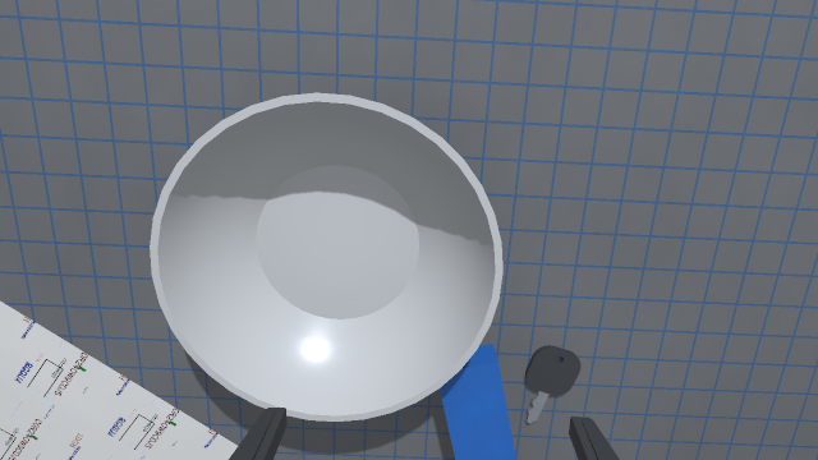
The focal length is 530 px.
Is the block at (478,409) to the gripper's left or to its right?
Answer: right
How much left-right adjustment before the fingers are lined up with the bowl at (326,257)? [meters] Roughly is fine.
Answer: 0.05 m left
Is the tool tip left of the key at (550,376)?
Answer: yes
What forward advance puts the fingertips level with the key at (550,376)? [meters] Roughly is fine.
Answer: 0.13 m
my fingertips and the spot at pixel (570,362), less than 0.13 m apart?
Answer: no
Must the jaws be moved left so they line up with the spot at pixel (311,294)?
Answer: yes
